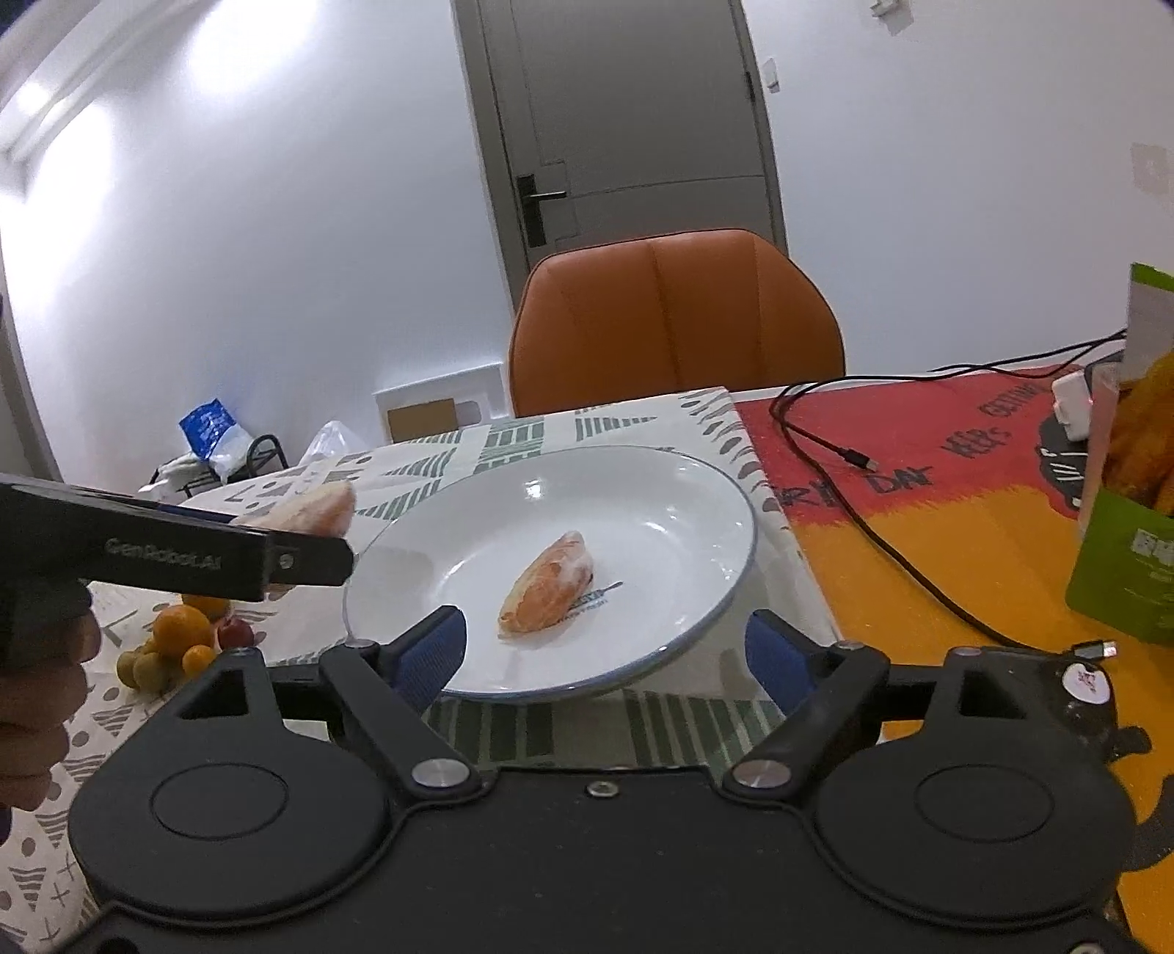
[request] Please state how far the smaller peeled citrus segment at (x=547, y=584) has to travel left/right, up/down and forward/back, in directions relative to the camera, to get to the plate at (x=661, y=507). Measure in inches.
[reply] right 2.3 inches / up 1.4 inches / forward 1.9 inches
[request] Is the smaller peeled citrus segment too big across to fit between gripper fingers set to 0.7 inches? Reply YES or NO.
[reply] YES
